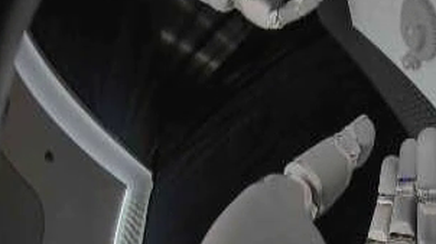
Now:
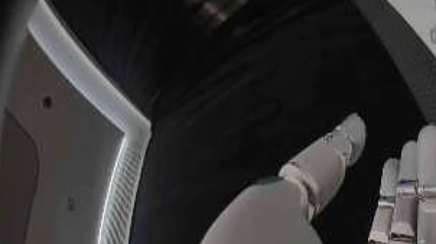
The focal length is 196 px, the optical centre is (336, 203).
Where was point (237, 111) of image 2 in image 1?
[235, 156]
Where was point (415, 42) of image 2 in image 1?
[392, 69]
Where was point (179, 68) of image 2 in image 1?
[176, 118]
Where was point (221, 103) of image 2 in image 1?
[219, 149]
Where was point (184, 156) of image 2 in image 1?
[186, 204]
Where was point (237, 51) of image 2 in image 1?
[230, 97]
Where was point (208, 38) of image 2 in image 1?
[202, 87]
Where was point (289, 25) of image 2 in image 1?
[278, 66]
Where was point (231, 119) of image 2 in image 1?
[230, 163]
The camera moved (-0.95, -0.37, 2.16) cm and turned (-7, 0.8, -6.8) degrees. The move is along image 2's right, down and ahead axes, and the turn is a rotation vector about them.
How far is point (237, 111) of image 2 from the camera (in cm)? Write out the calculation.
Same point in image 1: (235, 156)
Lens distortion: too large to triangulate
Estimated depth: about 103.0 cm
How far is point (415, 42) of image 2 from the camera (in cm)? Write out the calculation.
Same point in image 1: (392, 69)
Lens distortion: too large to triangulate
Estimated depth: about 25.6 cm
